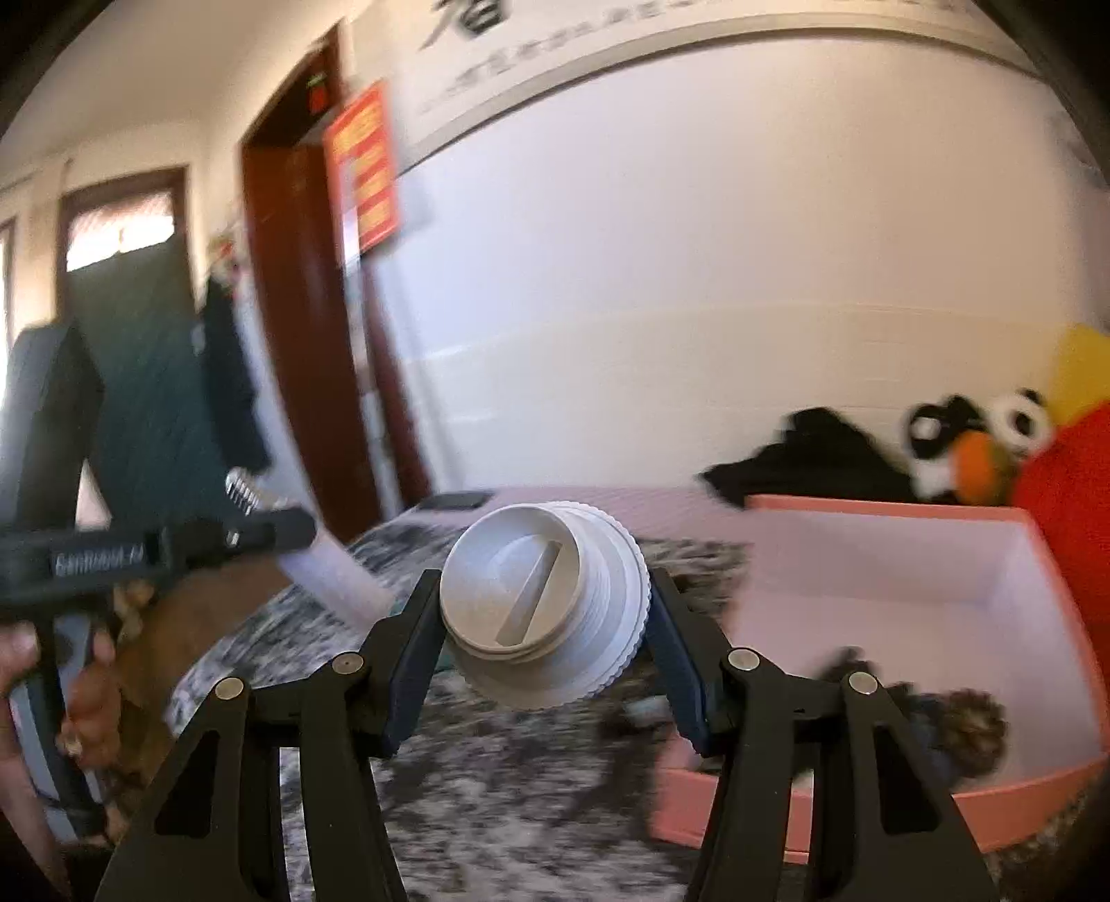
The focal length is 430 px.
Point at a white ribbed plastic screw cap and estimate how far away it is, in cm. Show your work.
Pixel: (544, 604)
Edges: (443, 621), (651, 586)
Size in the image = sqrt((651 - 443)**2 + (621 - 586)**2) = 211 px
Physical size ~ 4.2 cm
Depth = focal length * physical size / size in the image = 430 * 4.2 / 211 = 8.6 cm
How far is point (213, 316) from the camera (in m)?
1.657
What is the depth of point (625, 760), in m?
0.290
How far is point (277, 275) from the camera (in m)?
1.459
